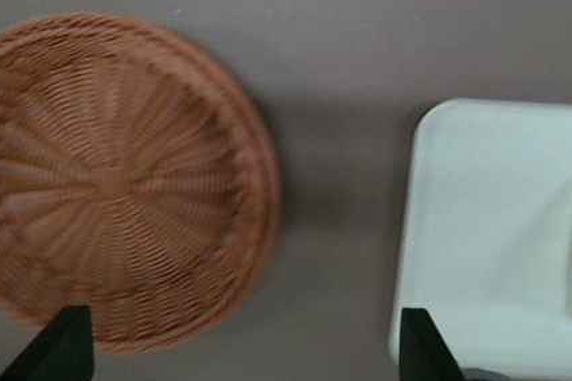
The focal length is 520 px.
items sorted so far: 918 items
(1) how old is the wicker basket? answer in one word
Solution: unknown
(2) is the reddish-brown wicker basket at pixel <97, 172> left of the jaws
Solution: yep
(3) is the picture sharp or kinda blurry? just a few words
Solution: a bit blurry
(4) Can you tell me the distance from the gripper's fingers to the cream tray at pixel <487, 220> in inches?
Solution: 14.5 in
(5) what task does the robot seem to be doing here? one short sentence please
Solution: it's hard to tell, but the open gripper is over a table and isn't holding anything.
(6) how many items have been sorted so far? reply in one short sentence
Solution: 918 items have been sorted so far.
